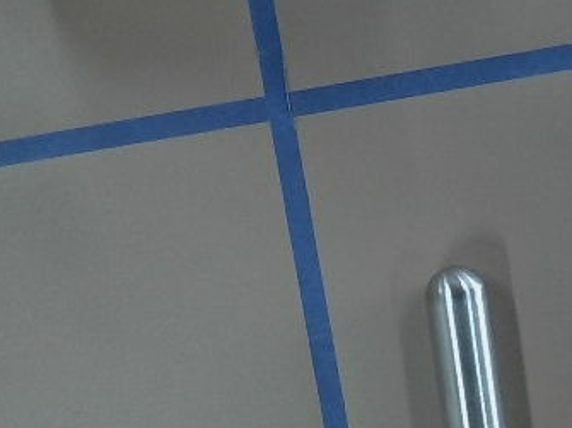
* **depth to point (115, 362):** 32.9 cm
* **estimated depth of point (352, 353):** 31.5 cm
* **point (11, 394) z distance from camera:** 33.5 cm
* **point (531, 263) distance from point (502, 420):** 6.3 cm
* **point (502, 420) camera range:** 29.5 cm
* **distance from camera to point (369, 14):** 31.2 cm
